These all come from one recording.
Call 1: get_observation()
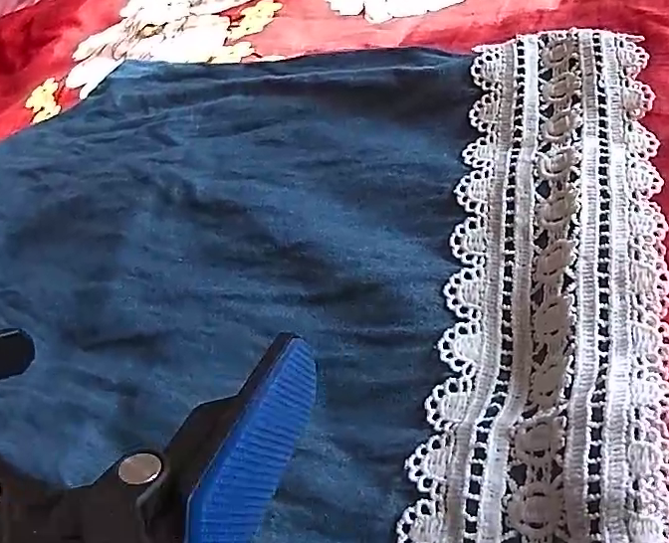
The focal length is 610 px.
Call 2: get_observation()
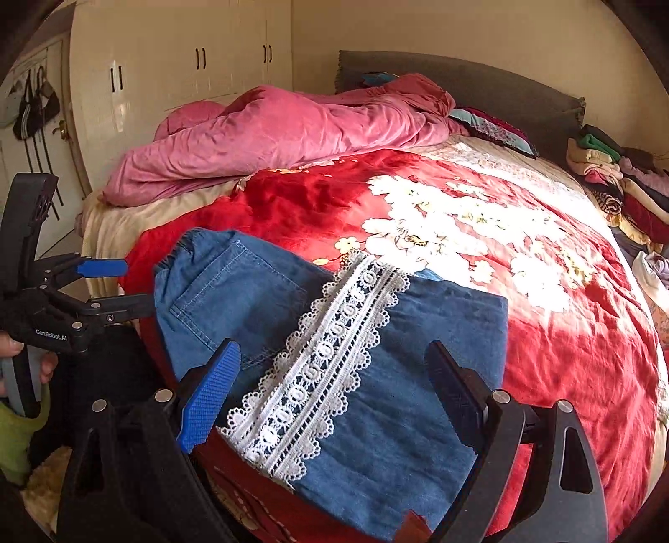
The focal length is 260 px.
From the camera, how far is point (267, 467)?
About 12.6 centimetres.

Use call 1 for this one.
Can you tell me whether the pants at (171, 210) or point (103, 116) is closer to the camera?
The pants at (171, 210) is closer.

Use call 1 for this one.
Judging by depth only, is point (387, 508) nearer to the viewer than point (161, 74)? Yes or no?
Yes

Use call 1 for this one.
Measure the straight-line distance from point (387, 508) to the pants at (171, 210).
Approximately 15.4 centimetres.

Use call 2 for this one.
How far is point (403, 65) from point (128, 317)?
Somewhere around 235.7 centimetres.

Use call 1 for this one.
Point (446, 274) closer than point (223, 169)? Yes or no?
Yes

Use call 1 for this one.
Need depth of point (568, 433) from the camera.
Roughly 13.5 centimetres.

